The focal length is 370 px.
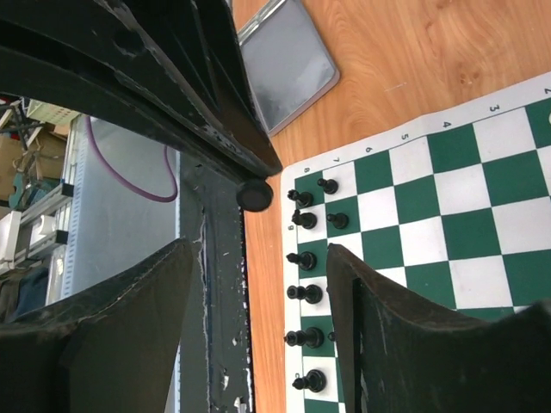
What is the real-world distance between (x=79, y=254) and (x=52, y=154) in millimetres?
2577

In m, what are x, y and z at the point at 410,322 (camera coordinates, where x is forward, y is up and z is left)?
(0.066, -0.021, -0.024)

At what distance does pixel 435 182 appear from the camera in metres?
0.315

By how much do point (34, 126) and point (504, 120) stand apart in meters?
3.493

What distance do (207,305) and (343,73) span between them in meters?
0.318

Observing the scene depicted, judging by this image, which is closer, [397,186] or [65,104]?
[65,104]

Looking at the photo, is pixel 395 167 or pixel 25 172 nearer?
pixel 395 167

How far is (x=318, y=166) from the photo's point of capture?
0.399 meters

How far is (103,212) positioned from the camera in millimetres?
703

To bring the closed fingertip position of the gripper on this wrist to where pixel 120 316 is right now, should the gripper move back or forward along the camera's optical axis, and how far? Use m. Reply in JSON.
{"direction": "back", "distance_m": 0.069}

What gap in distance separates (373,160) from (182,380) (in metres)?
0.339

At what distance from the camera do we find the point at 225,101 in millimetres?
153

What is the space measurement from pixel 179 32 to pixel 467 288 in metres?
0.264

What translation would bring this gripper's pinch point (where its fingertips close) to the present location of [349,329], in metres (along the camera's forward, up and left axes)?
(-0.047, -0.017, -0.028)

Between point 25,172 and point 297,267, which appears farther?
point 25,172

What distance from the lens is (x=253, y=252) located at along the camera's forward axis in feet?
1.420

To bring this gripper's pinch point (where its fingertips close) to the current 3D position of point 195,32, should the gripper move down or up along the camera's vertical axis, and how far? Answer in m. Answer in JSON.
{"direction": "up", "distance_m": 0.084}

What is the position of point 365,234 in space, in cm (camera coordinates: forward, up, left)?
(34.6, -2.6, -8.4)

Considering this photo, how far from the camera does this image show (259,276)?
41.8 centimetres

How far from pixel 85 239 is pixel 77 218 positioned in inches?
2.87

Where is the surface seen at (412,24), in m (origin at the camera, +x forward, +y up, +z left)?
(0.365, 0.181, -0.137)

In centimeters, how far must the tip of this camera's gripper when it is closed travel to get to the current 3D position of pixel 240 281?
29.7

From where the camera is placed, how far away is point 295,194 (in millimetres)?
379

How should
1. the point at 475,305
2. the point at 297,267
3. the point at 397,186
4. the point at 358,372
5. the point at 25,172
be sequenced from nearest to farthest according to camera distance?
the point at 358,372
the point at 475,305
the point at 397,186
the point at 297,267
the point at 25,172

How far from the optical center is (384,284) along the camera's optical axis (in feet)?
0.319

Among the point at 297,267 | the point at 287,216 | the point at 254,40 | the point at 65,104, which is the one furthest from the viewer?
the point at 254,40

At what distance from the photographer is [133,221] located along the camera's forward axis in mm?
623
